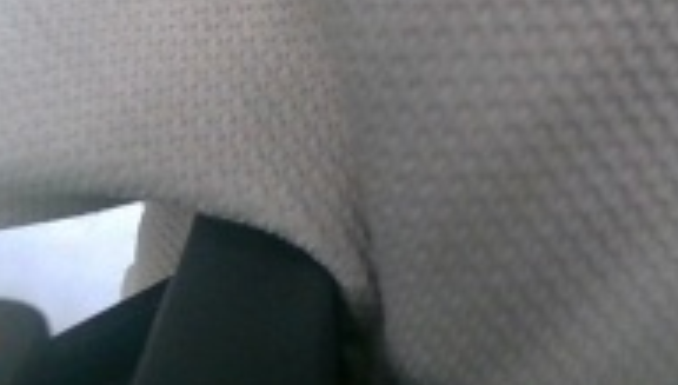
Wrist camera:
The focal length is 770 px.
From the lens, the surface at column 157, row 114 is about 0.078 m away.
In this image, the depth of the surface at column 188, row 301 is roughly 0.071 m.
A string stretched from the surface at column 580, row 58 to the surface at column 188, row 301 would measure 0.039 m.
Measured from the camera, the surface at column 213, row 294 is 0.072 m away.
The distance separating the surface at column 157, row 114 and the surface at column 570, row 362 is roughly 0.046 m.
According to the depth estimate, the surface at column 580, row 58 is 0.058 m from the camera.
